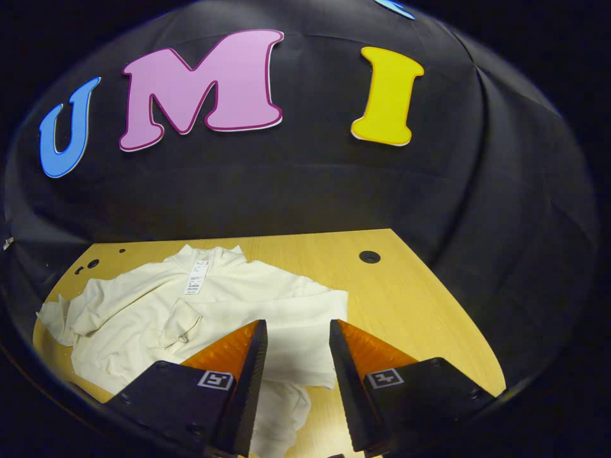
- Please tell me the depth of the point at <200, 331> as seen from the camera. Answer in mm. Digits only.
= 273
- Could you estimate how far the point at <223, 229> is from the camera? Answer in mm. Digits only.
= 524
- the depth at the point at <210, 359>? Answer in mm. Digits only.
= 83
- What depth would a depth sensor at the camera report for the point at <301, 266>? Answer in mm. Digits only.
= 463
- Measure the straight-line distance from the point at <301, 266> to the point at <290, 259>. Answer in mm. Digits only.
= 36
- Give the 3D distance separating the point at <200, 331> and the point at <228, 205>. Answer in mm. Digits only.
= 334
